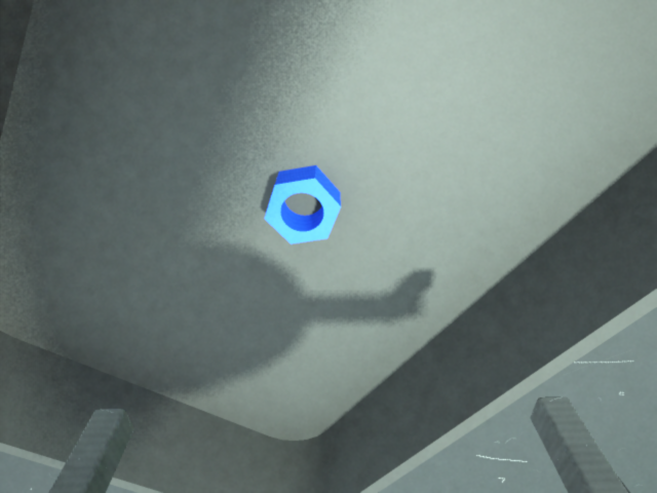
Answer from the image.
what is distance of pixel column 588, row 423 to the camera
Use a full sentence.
Pixel column 588, row 423 appears at a camera distance of 244 millimeters.
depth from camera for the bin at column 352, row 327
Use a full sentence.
The distance between the lens and the bin at column 352, row 327 is 197 millimeters.
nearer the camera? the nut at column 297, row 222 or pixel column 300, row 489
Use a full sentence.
The nut at column 297, row 222 and pixel column 300, row 489 differ in depth, and the closer of them is the nut at column 297, row 222.
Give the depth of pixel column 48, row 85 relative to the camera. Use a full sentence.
The scene depth at pixel column 48, row 85 is 136 millimeters.
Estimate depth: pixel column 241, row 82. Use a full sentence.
From the lens, pixel column 241, row 82 is about 135 millimeters away.
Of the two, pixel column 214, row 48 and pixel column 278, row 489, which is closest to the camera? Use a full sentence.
Of pixel column 214, row 48 and pixel column 278, row 489, the lower depth value goes to pixel column 214, row 48.
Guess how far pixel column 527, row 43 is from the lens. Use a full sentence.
Pixel column 527, row 43 lies at roughly 129 millimeters from the camera.
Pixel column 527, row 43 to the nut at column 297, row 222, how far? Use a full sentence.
The straight-line distance between pixel column 527, row 43 and the nut at column 297, row 222 is 101 millimeters.
